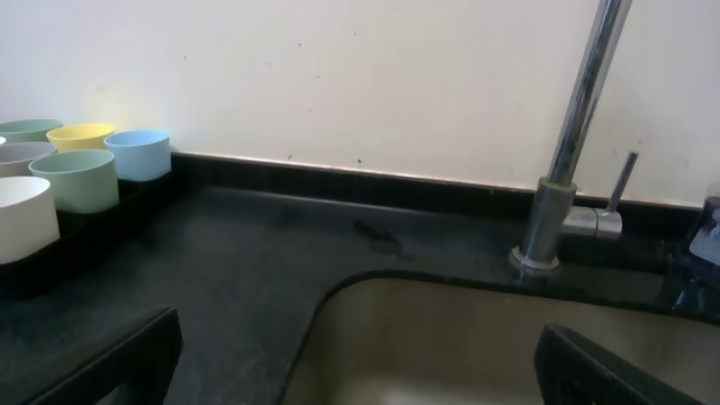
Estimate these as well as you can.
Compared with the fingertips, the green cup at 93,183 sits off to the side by 293 mm left.
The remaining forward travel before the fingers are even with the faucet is 263 mm.
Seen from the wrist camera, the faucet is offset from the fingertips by 200 mm right.
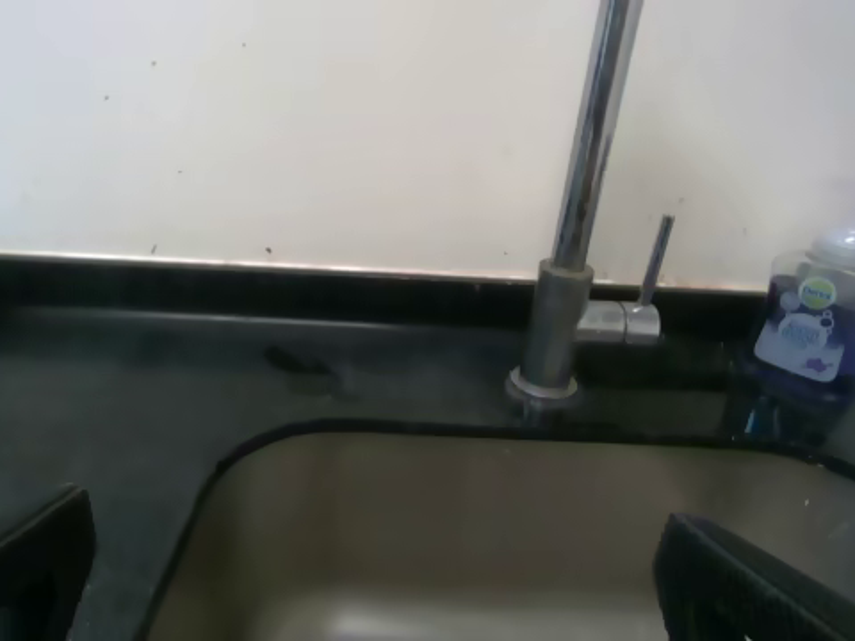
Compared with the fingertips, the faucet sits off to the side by 132 mm right.
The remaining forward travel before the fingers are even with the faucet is 289 mm.
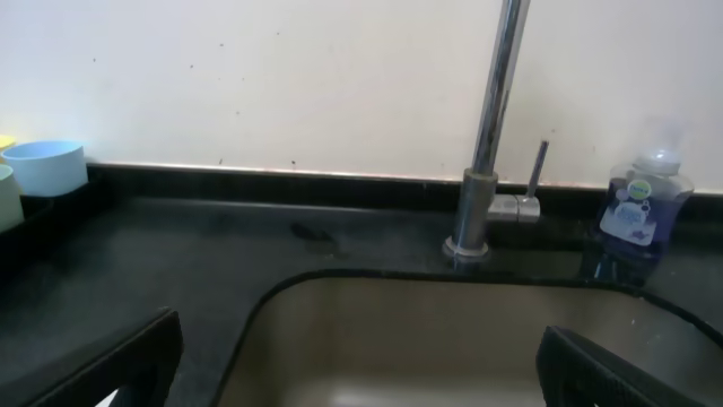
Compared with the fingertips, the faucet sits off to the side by 129 mm right.
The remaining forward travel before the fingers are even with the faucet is 288 mm.
